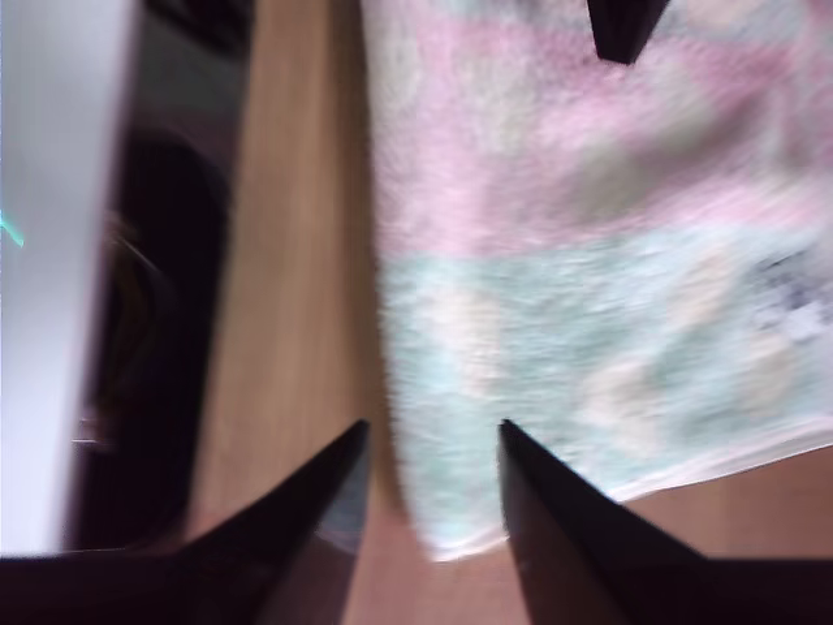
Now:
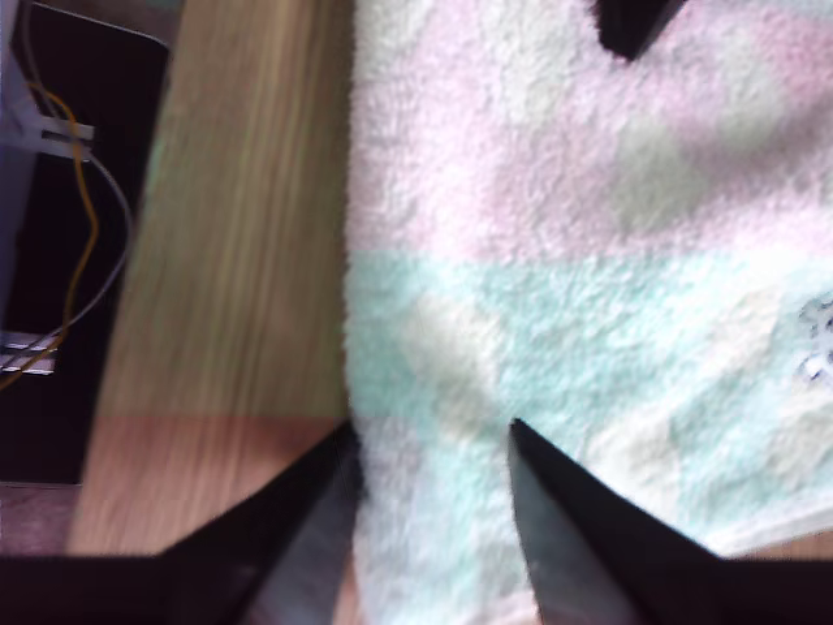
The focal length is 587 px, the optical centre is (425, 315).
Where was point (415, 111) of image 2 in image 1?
[418, 152]
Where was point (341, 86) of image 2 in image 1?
[360, 140]
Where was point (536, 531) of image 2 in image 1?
on the gripper
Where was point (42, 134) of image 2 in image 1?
hidden
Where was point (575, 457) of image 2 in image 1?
[566, 397]
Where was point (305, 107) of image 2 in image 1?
[338, 158]
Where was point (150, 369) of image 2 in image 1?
[247, 354]
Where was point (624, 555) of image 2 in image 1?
on the gripper
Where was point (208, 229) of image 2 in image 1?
[278, 252]
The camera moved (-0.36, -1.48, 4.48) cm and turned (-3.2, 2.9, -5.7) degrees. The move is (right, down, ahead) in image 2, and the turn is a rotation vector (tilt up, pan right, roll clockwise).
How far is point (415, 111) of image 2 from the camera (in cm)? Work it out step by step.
Match in image 1: (418, 152)
Lens distortion: small
Without the rotation = (418, 152) rotated by (3.2, -2.9, 5.7) degrees = (406, 115)
Parallax in x = 406 - 415 = -9 px, too small to triangulate
Depth: about 12.7 cm
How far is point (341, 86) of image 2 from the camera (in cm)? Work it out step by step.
Match in image 1: (360, 140)
Lens distortion: small
Without the rotation = (360, 140) rotated by (3.2, -2.9, 5.7) degrees = (348, 95)
Parallax in y = 95 - 86 = 9 px, too small to triangulate
Depth: about 13.4 cm
